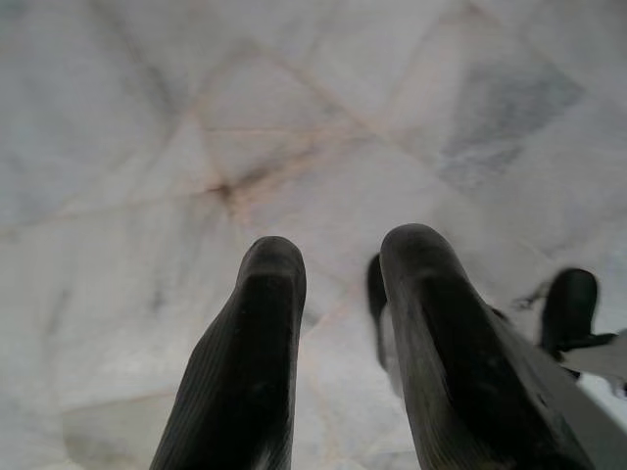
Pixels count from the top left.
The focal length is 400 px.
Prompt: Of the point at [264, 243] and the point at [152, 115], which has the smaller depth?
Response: The point at [264, 243]

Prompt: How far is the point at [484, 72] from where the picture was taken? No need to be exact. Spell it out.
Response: Sixty-three centimetres

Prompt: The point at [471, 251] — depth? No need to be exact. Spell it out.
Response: Sixty-four centimetres

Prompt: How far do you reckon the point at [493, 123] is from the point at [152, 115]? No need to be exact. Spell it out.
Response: Fifty-five centimetres

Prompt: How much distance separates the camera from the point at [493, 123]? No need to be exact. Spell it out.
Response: Sixty-three centimetres

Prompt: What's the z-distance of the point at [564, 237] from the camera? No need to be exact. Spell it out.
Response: Sixty-four centimetres

